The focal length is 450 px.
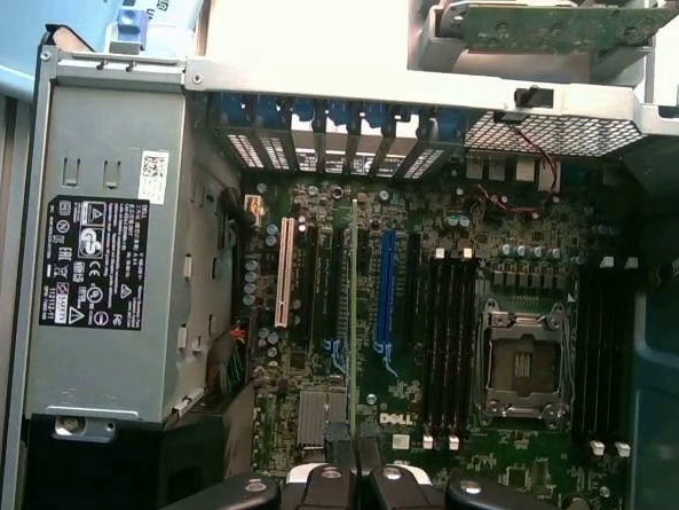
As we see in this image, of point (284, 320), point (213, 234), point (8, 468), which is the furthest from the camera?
point (284, 320)

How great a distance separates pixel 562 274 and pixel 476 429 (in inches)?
5.71

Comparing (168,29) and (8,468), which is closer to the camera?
(8,468)

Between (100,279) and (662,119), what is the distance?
303 mm

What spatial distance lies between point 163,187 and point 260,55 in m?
0.221

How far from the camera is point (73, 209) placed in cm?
21.8

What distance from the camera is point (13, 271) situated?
0.367 m

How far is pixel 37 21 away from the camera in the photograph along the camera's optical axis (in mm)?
361

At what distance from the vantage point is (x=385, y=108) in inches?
9.90

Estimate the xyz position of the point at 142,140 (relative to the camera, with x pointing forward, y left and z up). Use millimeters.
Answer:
(222, 98, 57)

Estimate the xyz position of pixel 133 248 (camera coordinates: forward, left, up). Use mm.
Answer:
(219, 101, 3)

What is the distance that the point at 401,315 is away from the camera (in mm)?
367

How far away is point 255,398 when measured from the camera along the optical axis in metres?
0.360

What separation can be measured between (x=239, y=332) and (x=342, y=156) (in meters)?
0.148

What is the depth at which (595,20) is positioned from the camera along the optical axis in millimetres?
328

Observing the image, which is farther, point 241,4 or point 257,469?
point 241,4

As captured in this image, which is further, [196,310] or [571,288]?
[571,288]

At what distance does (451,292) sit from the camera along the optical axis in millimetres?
368

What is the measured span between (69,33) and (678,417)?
17.99 inches

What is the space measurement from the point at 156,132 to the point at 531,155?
0.872 ft

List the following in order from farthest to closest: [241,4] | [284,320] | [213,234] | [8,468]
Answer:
[241,4]
[284,320]
[213,234]
[8,468]

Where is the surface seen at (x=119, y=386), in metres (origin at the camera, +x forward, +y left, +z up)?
(0.215, 0.107, -0.064)

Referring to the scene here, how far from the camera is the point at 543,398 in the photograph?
0.363m
